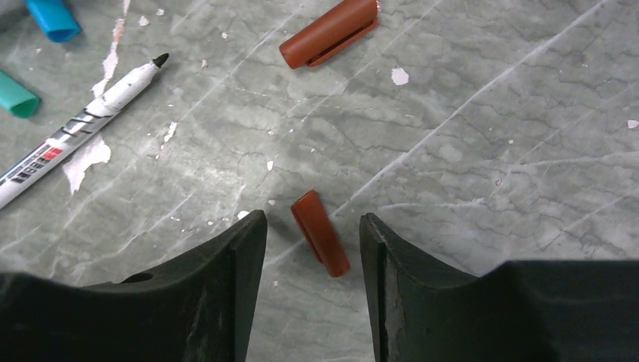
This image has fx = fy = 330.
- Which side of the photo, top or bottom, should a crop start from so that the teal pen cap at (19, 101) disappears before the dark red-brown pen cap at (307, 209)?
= top
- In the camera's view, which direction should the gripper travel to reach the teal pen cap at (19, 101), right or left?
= left
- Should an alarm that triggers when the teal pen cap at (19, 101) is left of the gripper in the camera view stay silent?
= no
